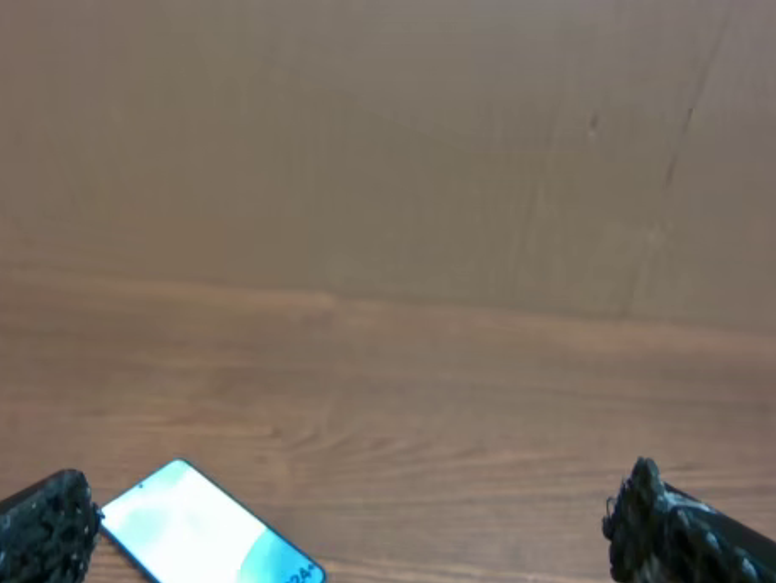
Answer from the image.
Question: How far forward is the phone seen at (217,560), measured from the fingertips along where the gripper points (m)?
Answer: About 0.174 meters

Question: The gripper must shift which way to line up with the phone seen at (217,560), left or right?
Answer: Left

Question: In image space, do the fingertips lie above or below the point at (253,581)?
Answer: Above

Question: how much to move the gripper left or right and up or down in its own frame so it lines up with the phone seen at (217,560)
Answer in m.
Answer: 0.094 meters to the left, then 0.231 meters down

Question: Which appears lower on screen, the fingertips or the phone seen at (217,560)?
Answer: The phone seen at (217,560)

